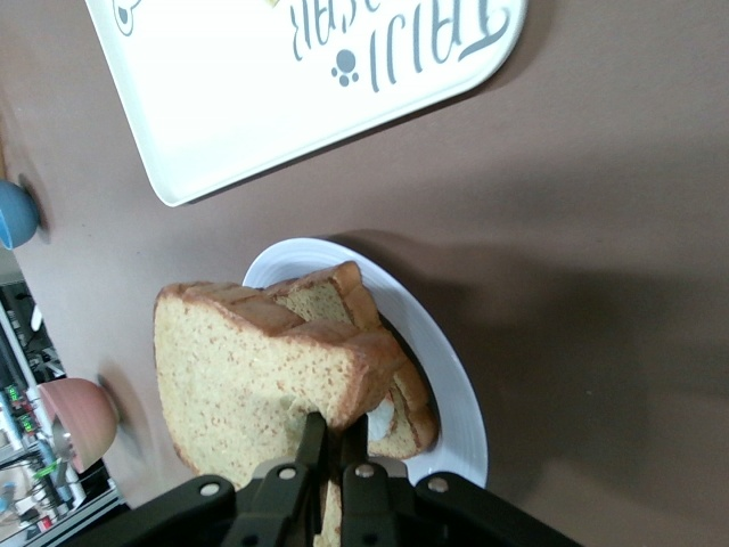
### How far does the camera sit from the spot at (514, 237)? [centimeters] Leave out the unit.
22

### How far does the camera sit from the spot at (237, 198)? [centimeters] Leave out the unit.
36

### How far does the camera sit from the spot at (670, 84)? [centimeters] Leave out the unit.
16

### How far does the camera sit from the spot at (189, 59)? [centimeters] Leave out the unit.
34

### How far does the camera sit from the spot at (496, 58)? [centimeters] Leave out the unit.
19

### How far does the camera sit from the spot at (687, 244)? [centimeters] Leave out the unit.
17

